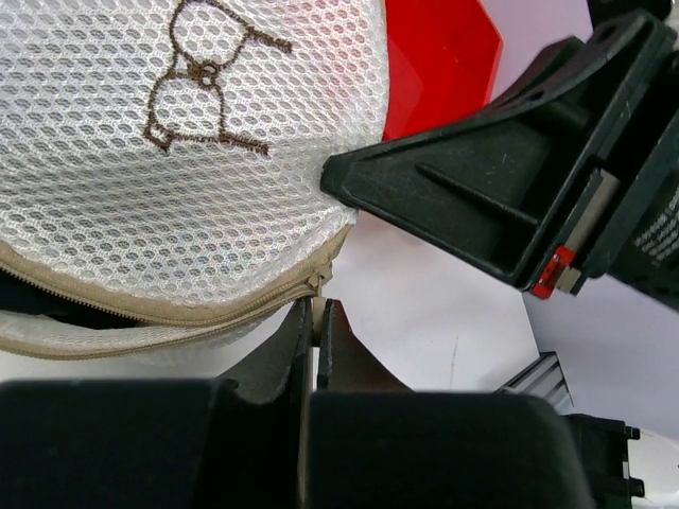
what is distance between the spot at pixel column 415, row 122 and the zip at column 159, row 308
[millimeters] Answer in a sentence.
=> The zip at column 159, row 308 lies at a distance from the spot at pixel column 415, row 122 of about 513 mm.
what is distance between the spot at pixel column 54, row 224 and the spot at pixel column 563, row 444
[millimeters] Answer in a sentence.
=> The spot at pixel column 563, row 444 lies at a distance from the spot at pixel column 54, row 224 of about 132 mm.
what is distance between the spot at pixel column 140, row 77 and the spot at pixel column 610, row 413
[millimeters] Answer in a sentence.
=> The spot at pixel column 610, row 413 lies at a distance from the spot at pixel column 140, row 77 of about 764 mm.
what is distance between the spot at pixel column 452, row 363 and the spot at pixel column 193, row 361
[millimeters] Answer in a sentence.
=> The spot at pixel column 193, row 361 lies at a distance from the spot at pixel column 452, row 363 of about 314 mm.
Depth to the zip at column 159, row 308, please. [millimeters] Answer in a sentence.
=> In camera coordinates, the zip at column 159, row 308 has a depth of 124 mm.
